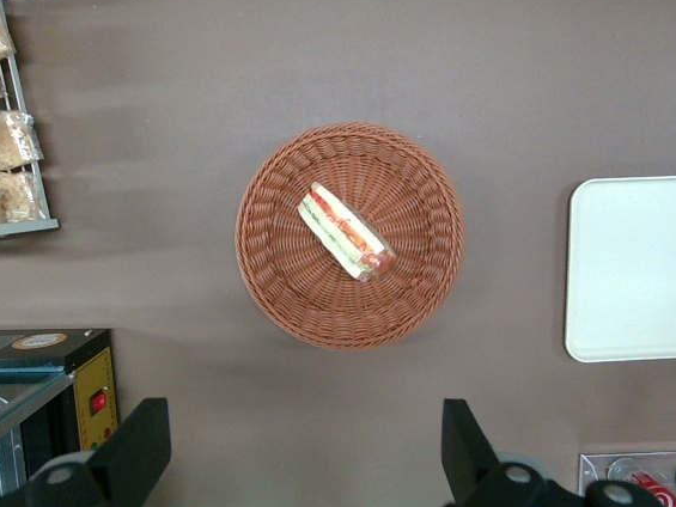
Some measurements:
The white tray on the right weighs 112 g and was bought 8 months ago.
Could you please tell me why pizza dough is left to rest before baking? Resting lets the yeast make the dough rise and relaxes the gluten so it is easier to stretch.
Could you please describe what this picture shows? A wrapped sandwich lies in a round brown wicker basket on a grey surface, with a white tray to the right, a black and yellow appliance at the lower left, a rack of bagged items at the upper left, and dark gripper parts along the bottom edge.
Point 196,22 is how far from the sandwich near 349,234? about 32.9 centimetres
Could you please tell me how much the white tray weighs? The white tray weighs 112 g.
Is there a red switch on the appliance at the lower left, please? Yes, there is a red switch on its yellow panel.
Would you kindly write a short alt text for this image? A wrapped sandwich in a woven basket on a grey surface, seen from above.
